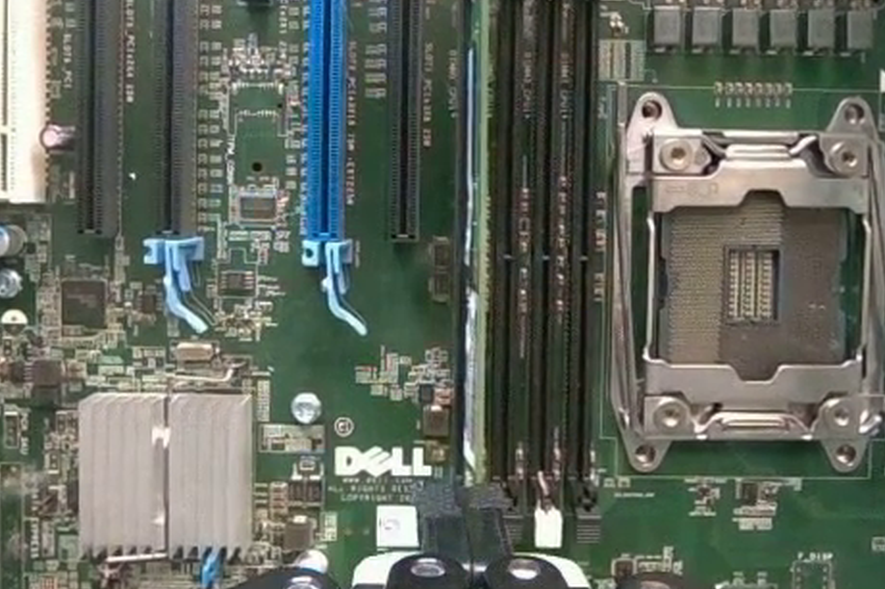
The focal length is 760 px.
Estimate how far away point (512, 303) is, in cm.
20.6
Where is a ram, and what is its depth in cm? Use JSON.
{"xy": [472, 237], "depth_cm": 19.7}
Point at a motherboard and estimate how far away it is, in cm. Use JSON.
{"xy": [289, 335], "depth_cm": 20.9}
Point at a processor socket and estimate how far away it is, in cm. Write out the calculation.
Location: (753, 266)
Endpoints: (755, 440), (761, 132)
Apparent size = sqrt((761 - 755)^2 + (440 - 132)^2) = 308 px
Actual size ≈ 8.4 cm
Distance from the camera = focal length * actual size / apparent size = 760 * 8.4 / 308 = 20.7 cm
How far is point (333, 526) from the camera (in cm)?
21.0
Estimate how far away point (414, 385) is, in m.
0.21
